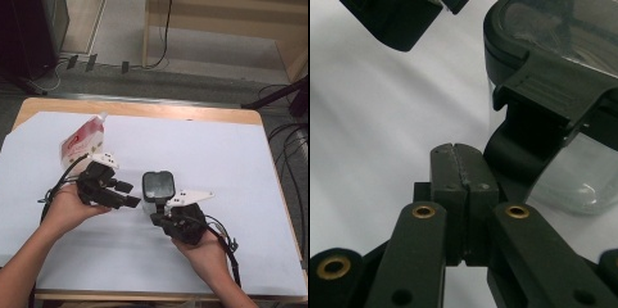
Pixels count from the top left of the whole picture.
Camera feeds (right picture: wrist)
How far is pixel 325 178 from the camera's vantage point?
172 millimetres

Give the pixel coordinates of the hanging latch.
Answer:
(528,136)

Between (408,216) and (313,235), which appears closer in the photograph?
(408,216)

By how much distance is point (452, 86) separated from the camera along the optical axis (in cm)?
19.5

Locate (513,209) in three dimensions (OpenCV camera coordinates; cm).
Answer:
(1.2, 1.4, 7.4)

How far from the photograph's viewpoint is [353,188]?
6.55 inches

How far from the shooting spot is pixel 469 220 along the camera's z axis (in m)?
0.078

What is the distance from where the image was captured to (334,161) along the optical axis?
0.178 meters

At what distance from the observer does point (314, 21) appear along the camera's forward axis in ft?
0.855

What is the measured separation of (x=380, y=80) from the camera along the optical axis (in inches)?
8.20

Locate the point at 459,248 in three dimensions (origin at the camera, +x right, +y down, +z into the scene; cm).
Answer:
(-0.1, 2.7, 7.9)

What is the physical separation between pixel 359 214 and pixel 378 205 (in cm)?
1.3

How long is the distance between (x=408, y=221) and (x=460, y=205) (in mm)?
18

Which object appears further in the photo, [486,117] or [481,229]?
[486,117]

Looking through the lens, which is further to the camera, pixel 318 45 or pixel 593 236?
pixel 318 45

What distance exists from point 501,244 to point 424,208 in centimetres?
2.1

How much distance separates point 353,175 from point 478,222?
119 millimetres

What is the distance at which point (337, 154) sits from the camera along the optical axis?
0.180 meters
